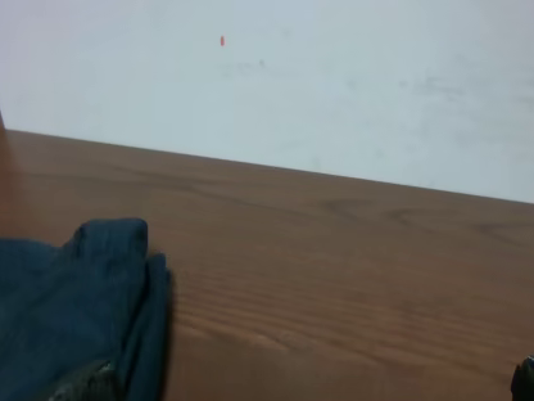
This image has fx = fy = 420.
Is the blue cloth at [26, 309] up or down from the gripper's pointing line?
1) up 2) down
2
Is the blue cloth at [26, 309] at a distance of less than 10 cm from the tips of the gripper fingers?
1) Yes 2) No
2
